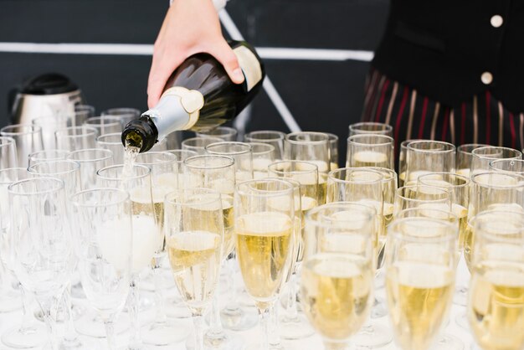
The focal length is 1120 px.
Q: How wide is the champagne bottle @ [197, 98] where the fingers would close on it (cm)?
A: Approx. 8.3 centimetres.
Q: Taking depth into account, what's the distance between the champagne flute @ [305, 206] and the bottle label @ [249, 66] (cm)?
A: Approx. 25.9 centimetres.
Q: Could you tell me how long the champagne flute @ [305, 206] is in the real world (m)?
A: Approx. 0.190 metres.
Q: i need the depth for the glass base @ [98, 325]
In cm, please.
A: Approx. 122.1 centimetres.
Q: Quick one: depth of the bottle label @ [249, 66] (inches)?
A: Approx. 54.5 inches.
